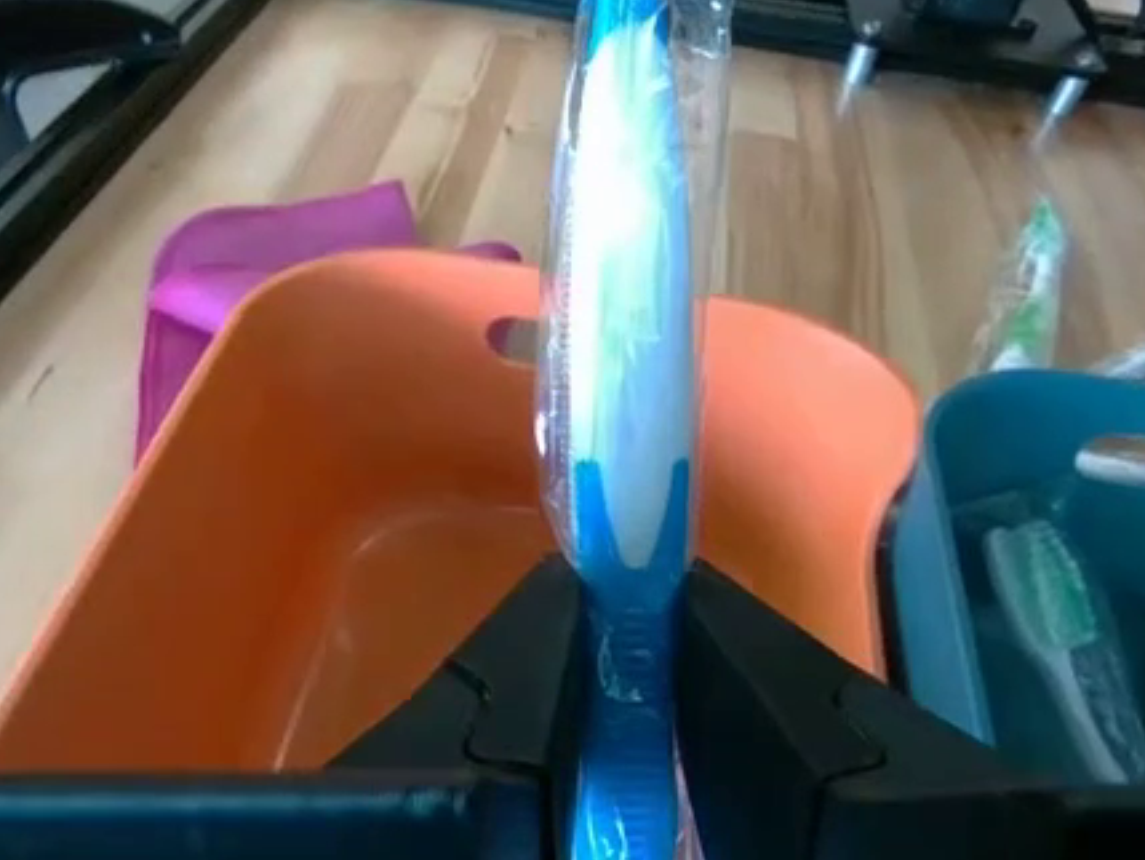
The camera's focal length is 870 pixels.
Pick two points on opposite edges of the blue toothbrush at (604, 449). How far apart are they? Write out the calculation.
Real size: about 1.9 cm
Opposite edges: (537, 445), (692, 456)
Size in the image = sqrt((692 - 537)^2 + (456 - 445)^2) = 155 px
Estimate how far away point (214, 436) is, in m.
0.169
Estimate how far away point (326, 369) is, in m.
0.201
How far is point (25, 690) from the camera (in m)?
0.122
